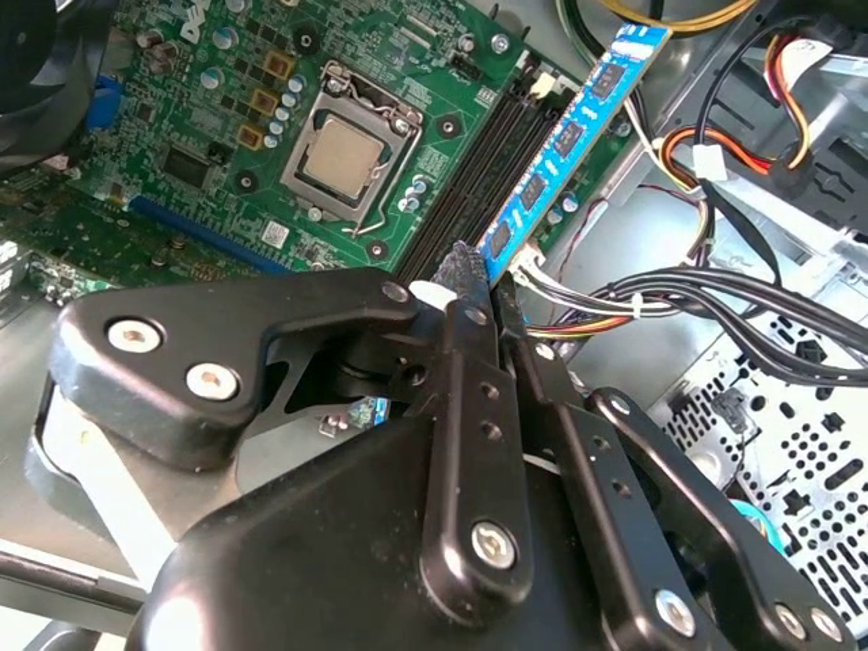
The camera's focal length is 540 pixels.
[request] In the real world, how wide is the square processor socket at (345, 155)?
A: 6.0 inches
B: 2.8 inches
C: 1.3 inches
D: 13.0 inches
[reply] C
